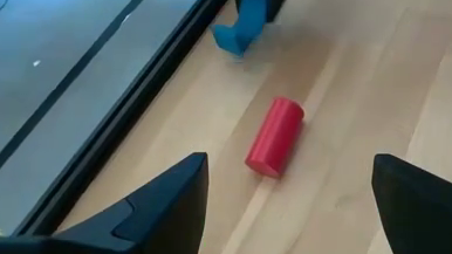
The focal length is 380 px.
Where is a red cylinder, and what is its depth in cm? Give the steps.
Pixel: (268, 156)
Opposite edges: (261, 174), (290, 101)
Apparent size = sqrt((290 - 261)^2 + (174 - 101)^2) = 79 px
Actual size ≈ 6.3 cm
Depth = focal length * actual size / apparent size = 380 * 6.3 / 79 = 30.3 cm
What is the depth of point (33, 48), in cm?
203.5
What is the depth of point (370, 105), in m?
0.319
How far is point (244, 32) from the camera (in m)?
0.364
